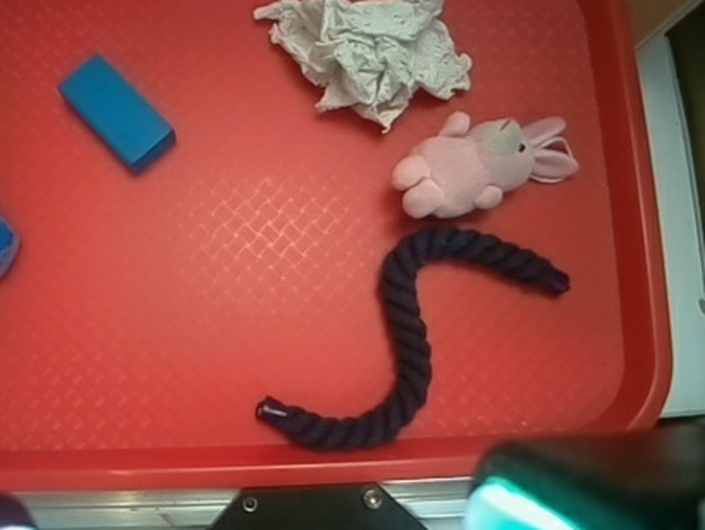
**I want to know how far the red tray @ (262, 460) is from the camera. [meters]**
0.268 m

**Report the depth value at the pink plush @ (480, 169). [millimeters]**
289 mm

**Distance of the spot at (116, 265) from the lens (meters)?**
0.281 m

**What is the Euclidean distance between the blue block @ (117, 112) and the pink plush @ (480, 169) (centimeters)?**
18.4 cm

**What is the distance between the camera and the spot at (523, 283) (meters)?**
0.314 m

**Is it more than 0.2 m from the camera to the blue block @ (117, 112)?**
yes

